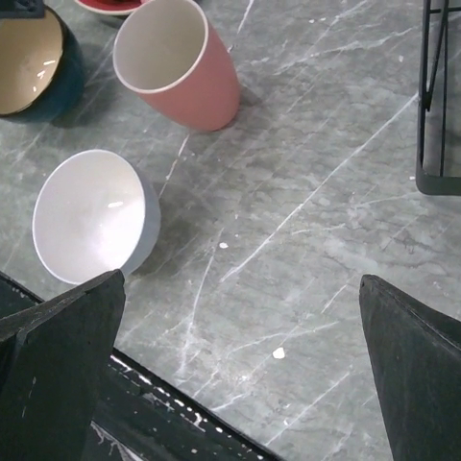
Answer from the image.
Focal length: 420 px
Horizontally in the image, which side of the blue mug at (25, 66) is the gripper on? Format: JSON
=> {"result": "right"}
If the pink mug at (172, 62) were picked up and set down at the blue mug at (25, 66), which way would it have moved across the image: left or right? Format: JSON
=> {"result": "left"}
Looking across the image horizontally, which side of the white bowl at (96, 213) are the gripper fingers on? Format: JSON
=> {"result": "right"}
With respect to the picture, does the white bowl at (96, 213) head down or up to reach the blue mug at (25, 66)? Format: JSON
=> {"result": "up"}
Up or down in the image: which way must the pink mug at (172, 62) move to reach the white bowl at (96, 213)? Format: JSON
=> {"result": "down"}
